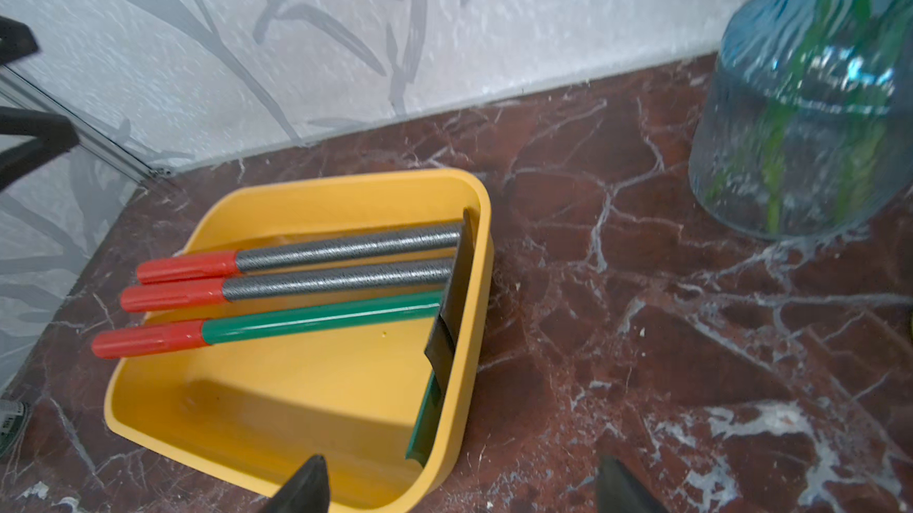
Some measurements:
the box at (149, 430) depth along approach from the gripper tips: 15.0 cm
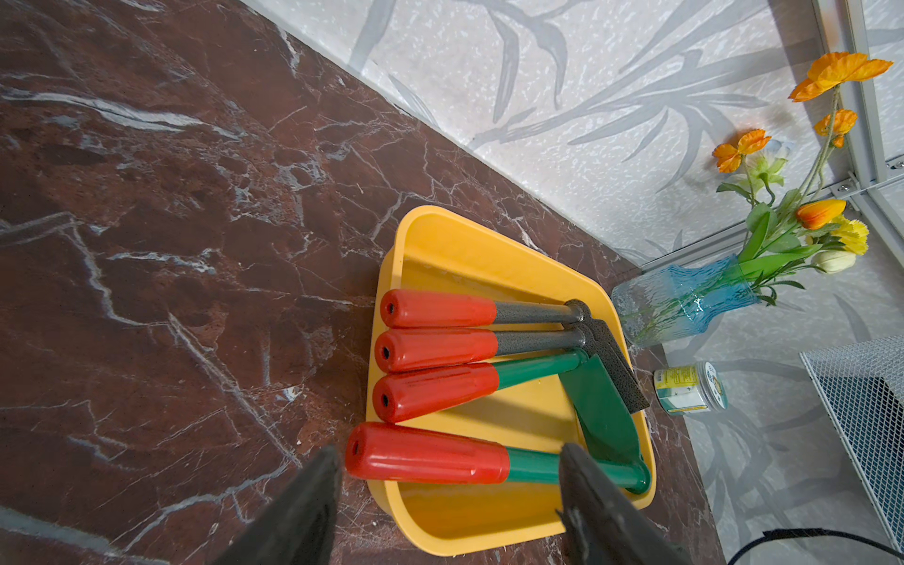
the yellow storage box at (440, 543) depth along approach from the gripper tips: 4.2 cm
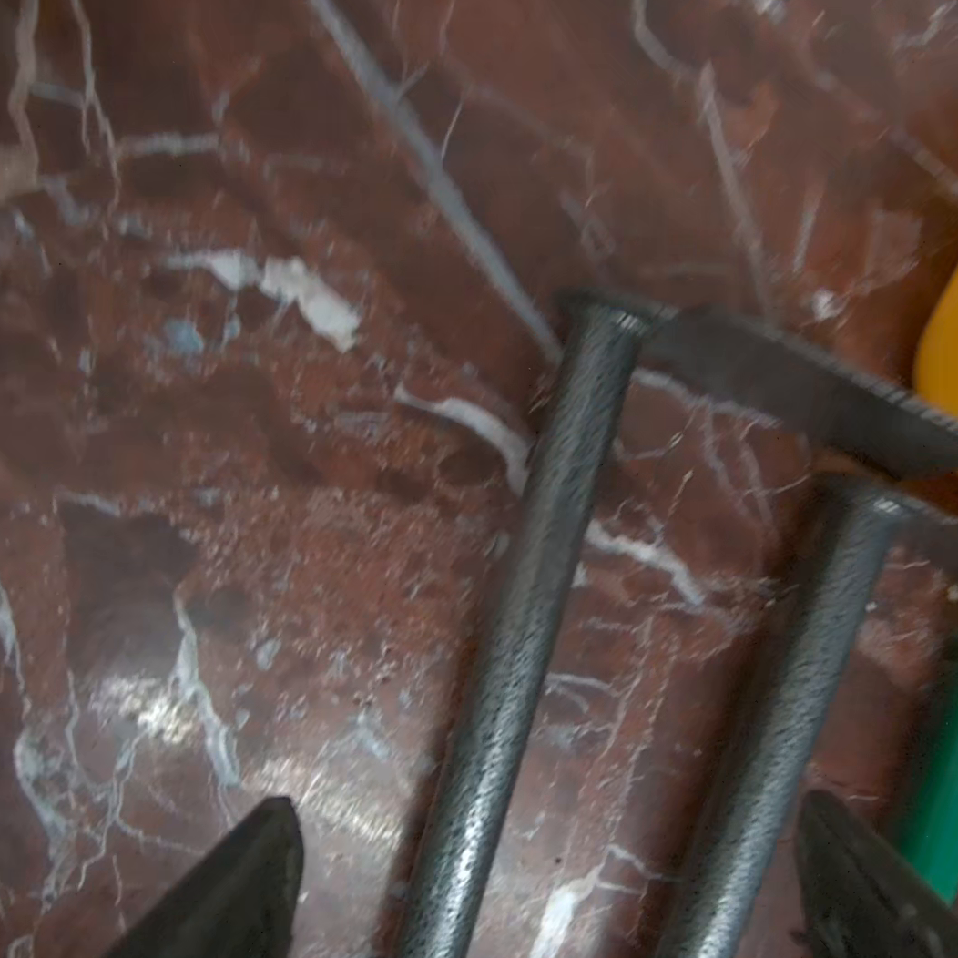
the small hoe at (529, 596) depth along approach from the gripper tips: 8.1 cm
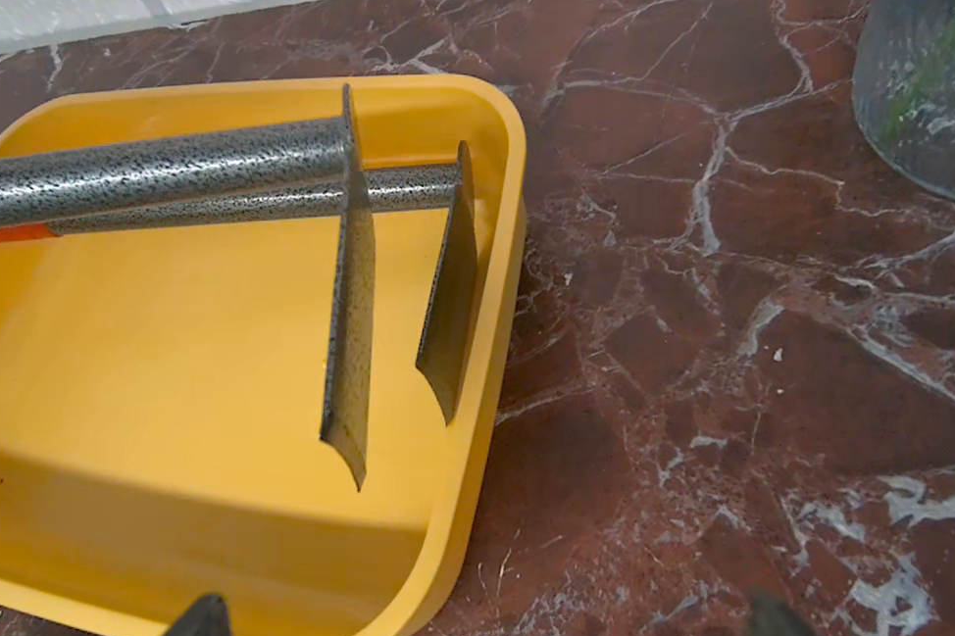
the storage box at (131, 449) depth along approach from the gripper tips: 21.0 cm
